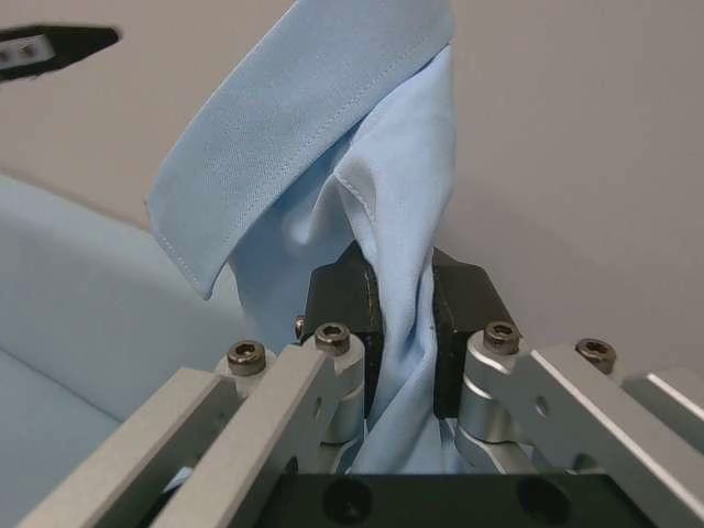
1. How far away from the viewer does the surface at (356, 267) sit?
165 millimetres
